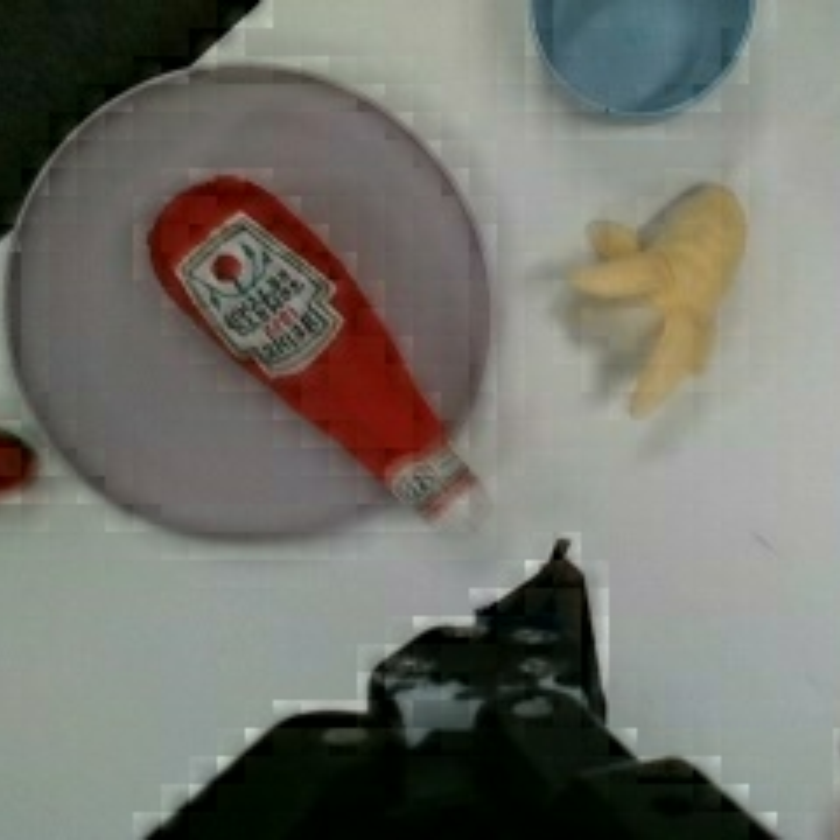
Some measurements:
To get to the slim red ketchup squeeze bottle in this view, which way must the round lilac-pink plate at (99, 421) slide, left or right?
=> right
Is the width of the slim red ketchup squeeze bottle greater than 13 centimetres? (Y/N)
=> N
